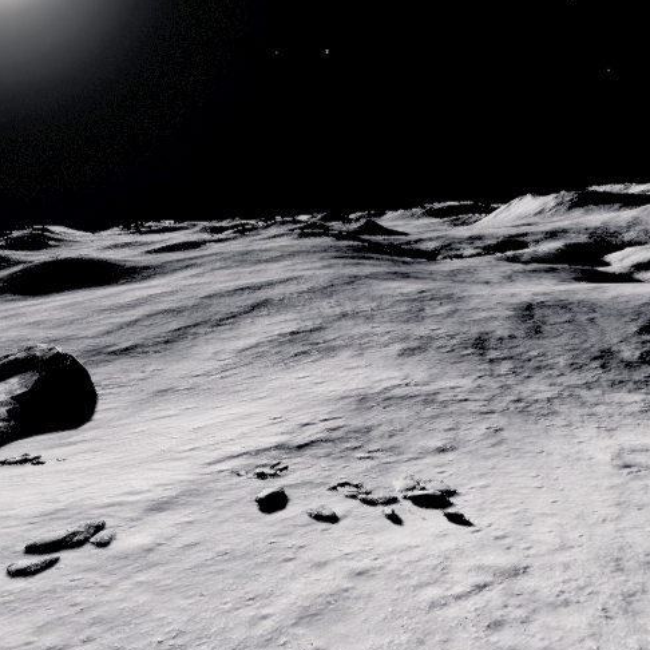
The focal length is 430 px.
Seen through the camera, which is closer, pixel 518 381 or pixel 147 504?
pixel 147 504

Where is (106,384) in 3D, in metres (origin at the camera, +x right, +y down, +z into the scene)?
(-23.13, 6.51, 47.86)

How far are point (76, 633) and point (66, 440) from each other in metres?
22.7

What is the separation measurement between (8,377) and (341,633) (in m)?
42.6

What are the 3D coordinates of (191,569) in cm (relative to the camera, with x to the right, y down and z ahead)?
(-351, 655, 1160)

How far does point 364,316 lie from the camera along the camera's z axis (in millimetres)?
60100

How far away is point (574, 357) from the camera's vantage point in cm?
3844

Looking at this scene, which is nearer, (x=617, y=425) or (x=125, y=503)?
(x=125, y=503)

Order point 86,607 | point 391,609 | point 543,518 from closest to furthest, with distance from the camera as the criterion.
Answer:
point 391,609, point 86,607, point 543,518

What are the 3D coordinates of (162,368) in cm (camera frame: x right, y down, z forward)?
(-1843, 515, 5090)

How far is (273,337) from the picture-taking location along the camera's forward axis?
56097 mm

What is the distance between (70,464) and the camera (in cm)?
2275

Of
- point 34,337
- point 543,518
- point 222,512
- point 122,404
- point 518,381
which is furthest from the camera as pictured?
point 34,337

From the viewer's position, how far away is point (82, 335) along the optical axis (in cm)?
7008

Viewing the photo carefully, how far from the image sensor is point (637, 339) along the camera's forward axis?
4208 cm

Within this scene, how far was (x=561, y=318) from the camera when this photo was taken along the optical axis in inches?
1982

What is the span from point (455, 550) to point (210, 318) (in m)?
63.5

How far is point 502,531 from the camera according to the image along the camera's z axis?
1252 cm

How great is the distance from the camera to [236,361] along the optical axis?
4866 centimetres

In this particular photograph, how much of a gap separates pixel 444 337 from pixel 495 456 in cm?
2820

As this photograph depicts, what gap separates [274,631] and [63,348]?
64915 mm

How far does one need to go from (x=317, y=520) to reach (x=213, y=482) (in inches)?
238

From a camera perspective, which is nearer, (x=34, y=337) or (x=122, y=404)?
(x=122, y=404)
